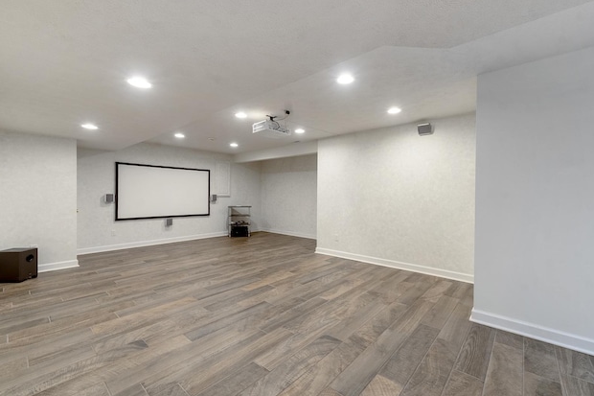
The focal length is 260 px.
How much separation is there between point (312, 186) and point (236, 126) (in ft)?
12.6

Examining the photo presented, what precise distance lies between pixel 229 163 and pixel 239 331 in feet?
22.6

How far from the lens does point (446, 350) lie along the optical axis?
225cm

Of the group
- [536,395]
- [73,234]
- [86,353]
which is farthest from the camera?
[73,234]

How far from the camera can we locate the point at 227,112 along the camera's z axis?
404 cm

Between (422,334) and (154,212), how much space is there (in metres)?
6.86

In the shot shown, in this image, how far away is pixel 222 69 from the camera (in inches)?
84.8

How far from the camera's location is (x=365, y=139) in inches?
206

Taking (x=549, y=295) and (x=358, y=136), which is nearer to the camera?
(x=549, y=295)

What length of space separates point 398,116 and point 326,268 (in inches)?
114

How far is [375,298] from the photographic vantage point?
338 cm

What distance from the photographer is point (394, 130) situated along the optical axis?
4.84m

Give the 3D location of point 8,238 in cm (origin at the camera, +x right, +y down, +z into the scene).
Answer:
(-485, 67, 441)

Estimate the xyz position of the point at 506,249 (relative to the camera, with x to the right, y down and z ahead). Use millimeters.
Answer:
(2058, 508, 2547)

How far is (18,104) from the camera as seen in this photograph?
9.94 ft

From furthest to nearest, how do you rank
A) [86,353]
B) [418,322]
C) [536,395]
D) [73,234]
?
[73,234], [418,322], [86,353], [536,395]

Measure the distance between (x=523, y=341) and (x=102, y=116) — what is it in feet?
17.6

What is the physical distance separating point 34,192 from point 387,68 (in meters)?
5.96

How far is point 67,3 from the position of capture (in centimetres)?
138

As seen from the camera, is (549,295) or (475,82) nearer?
(549,295)

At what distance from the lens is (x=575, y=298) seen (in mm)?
2228

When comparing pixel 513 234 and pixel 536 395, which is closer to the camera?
pixel 536 395

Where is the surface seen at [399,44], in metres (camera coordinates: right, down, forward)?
(0.70, -1.05, 1.77)
